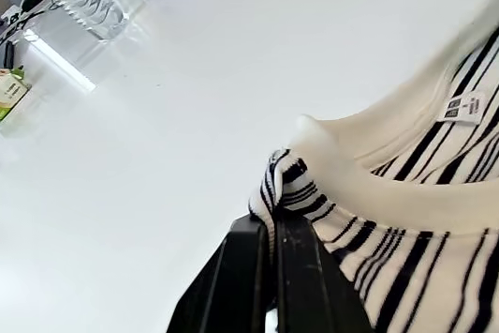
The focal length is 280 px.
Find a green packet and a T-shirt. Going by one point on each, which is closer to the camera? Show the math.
Green packet: at (3, 88), depth ~ 46.7 cm
T-shirt: at (462, 271), depth ~ 12.5 cm
Comparison: 12.5 < 46.7
Closer to the camera: T-shirt
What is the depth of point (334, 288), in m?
0.06
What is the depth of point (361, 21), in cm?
23.0
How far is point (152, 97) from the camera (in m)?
0.33
